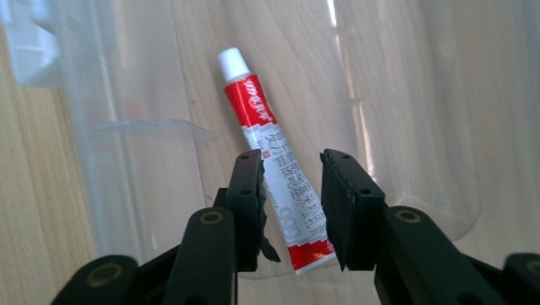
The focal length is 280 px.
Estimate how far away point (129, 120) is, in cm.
16.6
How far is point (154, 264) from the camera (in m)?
0.06
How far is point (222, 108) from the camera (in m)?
0.17
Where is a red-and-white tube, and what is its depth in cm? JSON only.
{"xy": [266, 145], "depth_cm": 14.8}
